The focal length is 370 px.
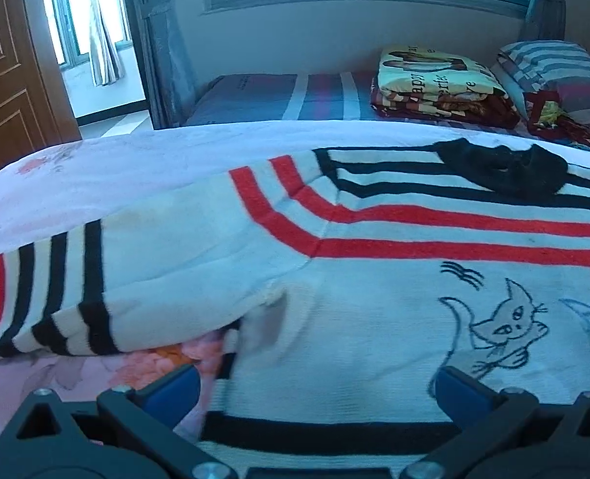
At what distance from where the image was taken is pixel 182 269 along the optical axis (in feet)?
0.762

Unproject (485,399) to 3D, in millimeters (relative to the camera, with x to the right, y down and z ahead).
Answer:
(59, 48, 92)

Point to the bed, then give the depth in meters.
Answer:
[85,165], 0.412 meters

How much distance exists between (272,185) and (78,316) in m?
0.187

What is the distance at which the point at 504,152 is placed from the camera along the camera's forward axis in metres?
0.333

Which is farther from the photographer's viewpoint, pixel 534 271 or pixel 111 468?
pixel 534 271

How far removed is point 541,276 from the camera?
206 millimetres

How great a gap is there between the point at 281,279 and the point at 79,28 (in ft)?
13.053

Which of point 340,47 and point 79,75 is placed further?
point 79,75

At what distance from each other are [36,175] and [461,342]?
1.789 feet

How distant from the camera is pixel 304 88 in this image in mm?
1420

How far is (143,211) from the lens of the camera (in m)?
0.294

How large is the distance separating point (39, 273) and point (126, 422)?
0.799 feet

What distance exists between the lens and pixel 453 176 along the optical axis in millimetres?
307

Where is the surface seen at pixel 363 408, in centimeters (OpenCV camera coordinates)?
(3.2, 7.8, 15.4)

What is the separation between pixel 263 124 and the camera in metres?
0.442

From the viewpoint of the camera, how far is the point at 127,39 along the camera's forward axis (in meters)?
2.773

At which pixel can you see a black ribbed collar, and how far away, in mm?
(505, 168), 315 mm

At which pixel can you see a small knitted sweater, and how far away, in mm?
(378, 268), 224 mm

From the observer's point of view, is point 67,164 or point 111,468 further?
point 67,164
